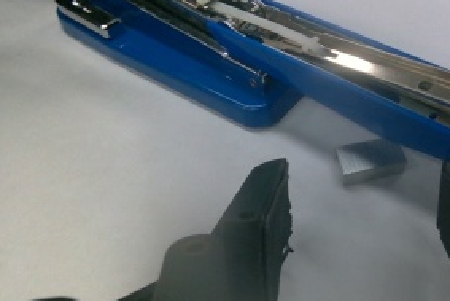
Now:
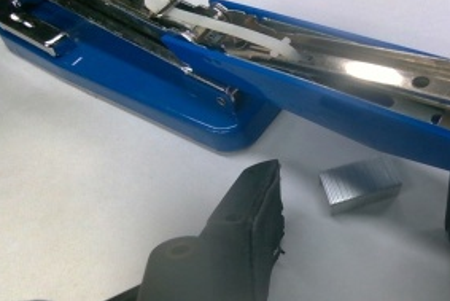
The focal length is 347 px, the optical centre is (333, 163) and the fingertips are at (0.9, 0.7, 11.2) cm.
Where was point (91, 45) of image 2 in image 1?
[138, 30]
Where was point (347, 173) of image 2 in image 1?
[360, 149]
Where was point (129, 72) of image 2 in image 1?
[171, 55]
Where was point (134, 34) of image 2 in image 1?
[180, 22]
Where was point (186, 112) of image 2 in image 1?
[220, 90]
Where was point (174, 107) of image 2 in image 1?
[209, 86]
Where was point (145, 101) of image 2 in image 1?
[185, 79]
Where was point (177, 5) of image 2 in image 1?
out of view
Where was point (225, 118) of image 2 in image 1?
[255, 97]
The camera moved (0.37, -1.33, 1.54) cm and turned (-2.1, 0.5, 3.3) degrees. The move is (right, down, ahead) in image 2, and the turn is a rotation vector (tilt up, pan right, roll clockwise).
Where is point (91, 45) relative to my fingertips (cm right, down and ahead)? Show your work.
In image 1: (138, 30)
Lens distortion: small
Corrected for the turn = (138, 30) rotated by (2.1, -0.5, -3.3) degrees = (123, 26)
Parallax in x = 123 - 91 = 32 px
Pixels from centre = 123 - 333 = -210 px
Depth = (focal length * move right - pixels from centre * move ahead) / parallax = (347 * 0.37 - (-210) * 1.54) / 32 = (128.39 - (-323.4)) / 32 = 451.79 / 32 = 14.1 cm
Right of the camera = (x - centre x) * depth / focal length = (91 - 333) * 14.1 / 347 = -9.8 cm
Down from the camera = (y - centre y) * depth / focal length = (45 - 163) * 14.1 / 347 = -4.8 cm
Offset = (right, down, depth) - fingertips = (-9.8, -4.8, 14.1) - (0.9, 0.7, 11.2) = (-10.7, -5.5, 2.9) cm
Is that point where the fingertips would close? no
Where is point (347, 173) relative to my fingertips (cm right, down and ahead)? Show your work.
In image 1: (360, 149)
Lens distortion: small
Corrected for the turn = (360, 149) rotated by (2.1, -0.5, -3.3) degrees = (356, 135)
Parallax in y = 135 - 173 = -38 px
Pixels from centre = 135 - 163 = -28 px
Depth = (focal length * move down - pixels from centre * move ahead) / parallax = (347 * (-1.33) - (-28) * 1.54) / (-38) = (-461.51 - (-43.12)) / (-38) = -418.39 / (-38) = 11.0 cm
Right of the camera = (x - centre x) * depth / focal length = (347 - 333) * 11.0 / 347 = 0.4 cm
Down from the camera = (y - centre y) * depth / focal length = (173 - 163) * 11.0 / 347 = 0.3 cm
Offset = (right, down, depth) - fingertips = (0.4, 0.3, 11.0) - (0.9, 0.7, 11.2) = (-0.5, -0.4, -0.2) cm
Is that point where the fingertips would close? yes
